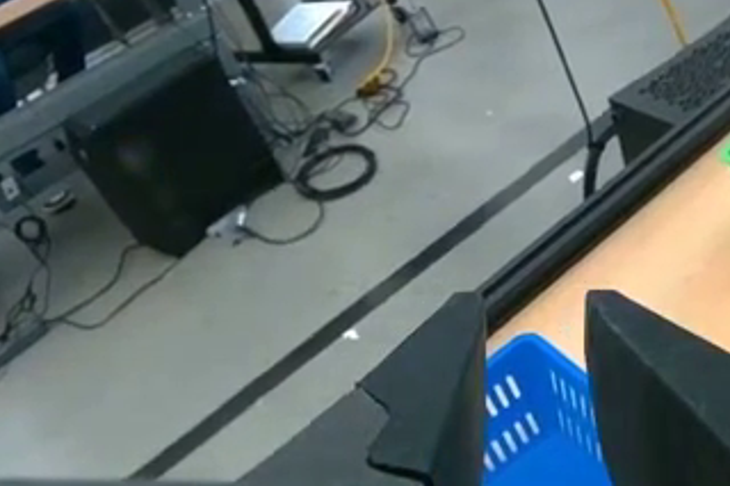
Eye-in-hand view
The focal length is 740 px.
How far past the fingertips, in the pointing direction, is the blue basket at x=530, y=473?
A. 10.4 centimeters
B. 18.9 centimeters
B.
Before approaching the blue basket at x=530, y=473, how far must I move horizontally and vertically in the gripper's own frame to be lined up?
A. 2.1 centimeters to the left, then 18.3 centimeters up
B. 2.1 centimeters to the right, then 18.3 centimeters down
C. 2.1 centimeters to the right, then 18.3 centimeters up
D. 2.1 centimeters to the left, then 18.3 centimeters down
B.
